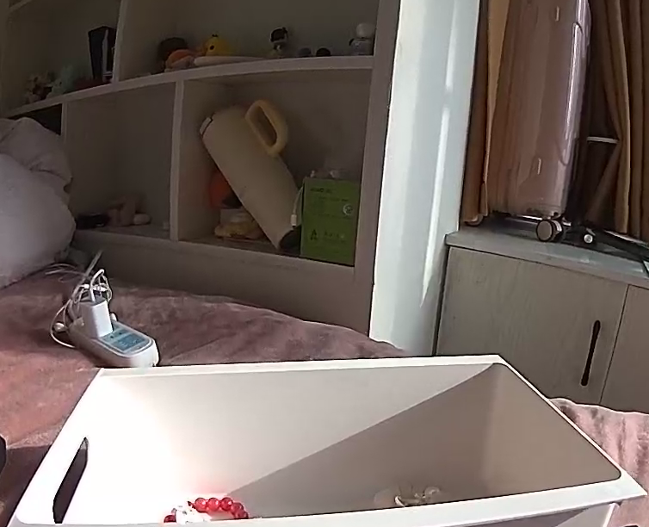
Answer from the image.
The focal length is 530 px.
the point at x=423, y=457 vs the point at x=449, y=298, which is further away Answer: The point at x=449, y=298.
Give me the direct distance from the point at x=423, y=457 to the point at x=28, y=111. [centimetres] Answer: 121.6 cm.
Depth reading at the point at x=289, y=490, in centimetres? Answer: 35.4 cm.
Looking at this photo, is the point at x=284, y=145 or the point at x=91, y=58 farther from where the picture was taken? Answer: The point at x=91, y=58.
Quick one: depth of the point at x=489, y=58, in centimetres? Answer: 99.6 cm.
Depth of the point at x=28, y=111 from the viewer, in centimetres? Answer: 111.2 cm.
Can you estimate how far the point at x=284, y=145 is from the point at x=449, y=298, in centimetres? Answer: 45.2 cm.
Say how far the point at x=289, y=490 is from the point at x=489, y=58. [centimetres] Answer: 94.0 cm.
